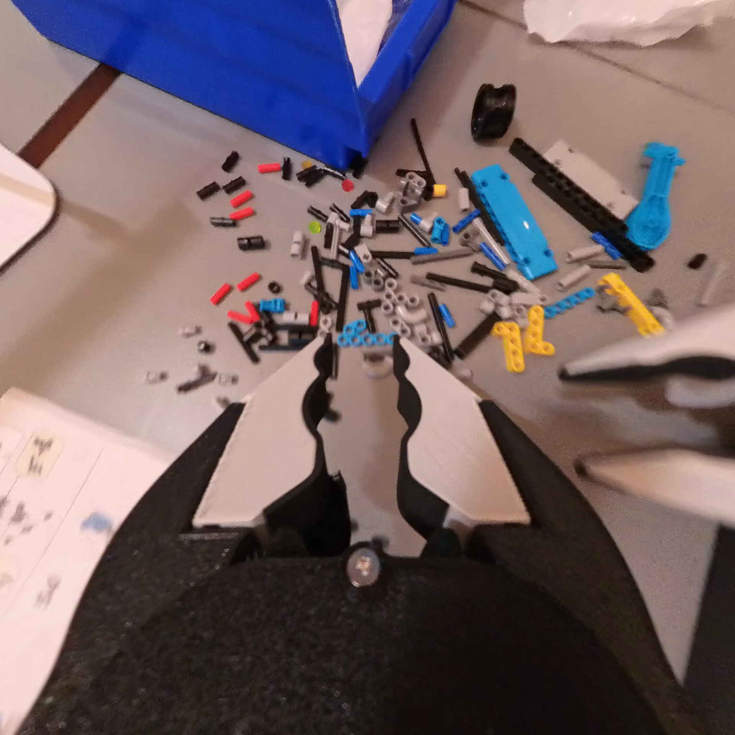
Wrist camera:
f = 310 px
Q1. does the light blue holed beam seen at (364,338) exceed 15 centimeters in distance from the camera
A1. yes

Q2. Is the printed sheet seen at (48,497) farther from the camera than the long black beam seen at (576,202), or is it the other way around?
A2. long black beam

Q3. The grey table seen at (131,167): less than 40 centimeters from camera?
A3. yes

